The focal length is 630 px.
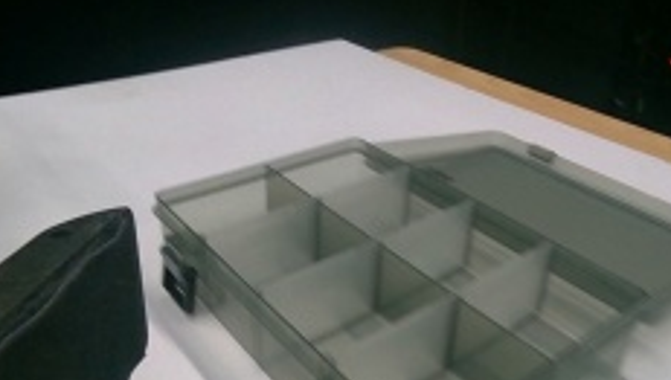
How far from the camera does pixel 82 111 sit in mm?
524

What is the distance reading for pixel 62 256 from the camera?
76 millimetres

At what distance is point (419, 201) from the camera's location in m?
0.354

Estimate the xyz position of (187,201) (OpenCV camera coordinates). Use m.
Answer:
(-0.074, 0.006, 0.325)

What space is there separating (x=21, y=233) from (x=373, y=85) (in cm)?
33.8

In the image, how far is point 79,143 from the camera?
469mm

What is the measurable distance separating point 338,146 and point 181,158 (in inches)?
5.13

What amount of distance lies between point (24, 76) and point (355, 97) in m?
0.719

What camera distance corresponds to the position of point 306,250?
32.5 cm

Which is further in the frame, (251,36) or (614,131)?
(251,36)

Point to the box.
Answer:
(399, 311)

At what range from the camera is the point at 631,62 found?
67.08 inches

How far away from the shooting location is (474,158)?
0.438 m

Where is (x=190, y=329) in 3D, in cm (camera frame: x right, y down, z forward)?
(-6.6, 6.3, 29.2)

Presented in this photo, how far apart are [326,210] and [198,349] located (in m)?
0.088

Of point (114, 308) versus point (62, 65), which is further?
point (62, 65)

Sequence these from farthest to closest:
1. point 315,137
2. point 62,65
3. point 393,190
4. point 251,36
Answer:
point 251,36 > point 62,65 > point 315,137 > point 393,190

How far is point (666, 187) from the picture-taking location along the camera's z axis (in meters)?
0.425
